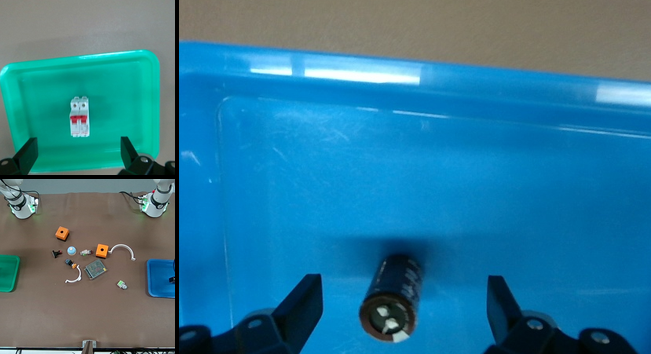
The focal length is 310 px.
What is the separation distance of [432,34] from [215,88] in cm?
11.7

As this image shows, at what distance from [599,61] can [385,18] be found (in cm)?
11.3

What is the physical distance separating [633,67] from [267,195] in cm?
21.7

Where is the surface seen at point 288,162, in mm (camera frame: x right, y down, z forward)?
(-75, -8, 182)

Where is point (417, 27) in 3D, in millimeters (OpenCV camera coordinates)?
(1, -78, 158)

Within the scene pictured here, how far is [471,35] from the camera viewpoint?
15.7 centimetres

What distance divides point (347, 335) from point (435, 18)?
0.670 feet

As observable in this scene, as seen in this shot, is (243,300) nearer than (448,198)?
No

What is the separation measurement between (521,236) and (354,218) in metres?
0.102

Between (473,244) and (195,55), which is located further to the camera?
(473,244)

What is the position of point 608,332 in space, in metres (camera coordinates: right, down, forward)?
(0.063, 0.051, 0.097)

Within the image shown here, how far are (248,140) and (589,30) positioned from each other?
0.196m

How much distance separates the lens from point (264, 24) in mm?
164

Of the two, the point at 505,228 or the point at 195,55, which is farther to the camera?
the point at 505,228

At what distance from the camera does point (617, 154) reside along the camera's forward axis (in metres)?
0.163

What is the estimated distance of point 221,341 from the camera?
4.21 inches

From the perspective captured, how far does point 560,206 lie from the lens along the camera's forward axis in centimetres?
17.3

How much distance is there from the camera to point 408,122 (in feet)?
0.560

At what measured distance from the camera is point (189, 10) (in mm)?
166

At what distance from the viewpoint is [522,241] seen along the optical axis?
0.180m

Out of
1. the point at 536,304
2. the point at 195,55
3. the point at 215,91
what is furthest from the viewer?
the point at 536,304

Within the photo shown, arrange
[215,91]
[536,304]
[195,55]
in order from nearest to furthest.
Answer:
[195,55] < [215,91] < [536,304]

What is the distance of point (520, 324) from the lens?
0.106m
